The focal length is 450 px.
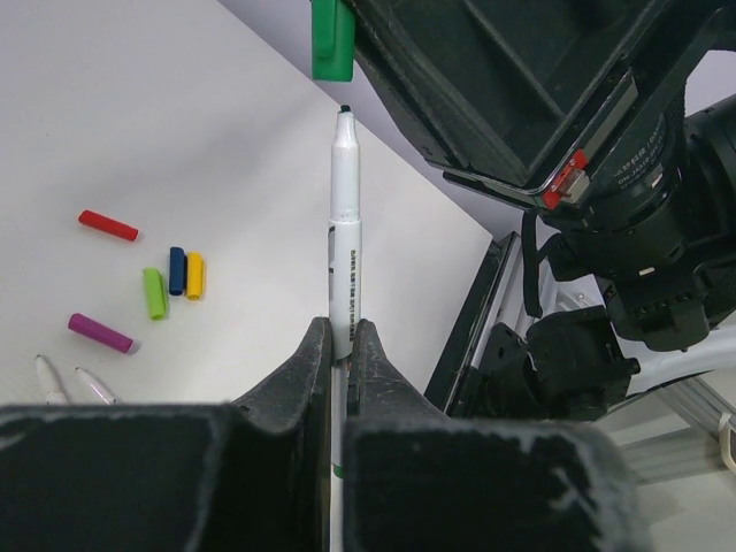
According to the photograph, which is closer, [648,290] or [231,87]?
[648,290]

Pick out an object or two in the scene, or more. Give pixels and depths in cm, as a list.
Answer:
- white pen (344, 219): 12.8 cm
- magenta cap (100, 335): 31.0 cm
- light green cap (154, 291): 34.8 cm
- red cap (109, 225): 35.7 cm
- dark blue cap (177, 270): 36.7 cm

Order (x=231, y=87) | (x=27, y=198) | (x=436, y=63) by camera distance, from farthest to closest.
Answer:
(x=231, y=87), (x=27, y=198), (x=436, y=63)

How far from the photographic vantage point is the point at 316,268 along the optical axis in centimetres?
45.3

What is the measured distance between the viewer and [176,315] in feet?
1.165

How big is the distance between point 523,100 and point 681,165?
0.352 feet

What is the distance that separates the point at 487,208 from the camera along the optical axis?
669 millimetres

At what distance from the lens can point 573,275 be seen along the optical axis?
0.844 feet

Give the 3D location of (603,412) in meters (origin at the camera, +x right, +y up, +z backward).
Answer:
(0.189, -0.107, -0.358)

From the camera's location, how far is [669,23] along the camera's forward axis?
0.475 ft

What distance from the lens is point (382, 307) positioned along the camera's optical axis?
0.470 metres

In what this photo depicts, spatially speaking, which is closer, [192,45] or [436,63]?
[436,63]

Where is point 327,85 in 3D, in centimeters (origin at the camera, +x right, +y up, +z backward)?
(-5.6, 27.5, -63.8)

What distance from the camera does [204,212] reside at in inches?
16.56

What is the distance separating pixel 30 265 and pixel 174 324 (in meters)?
0.107

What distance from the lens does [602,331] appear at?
0.366 m

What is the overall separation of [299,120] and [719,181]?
0.471 m

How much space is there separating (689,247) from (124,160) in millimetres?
433
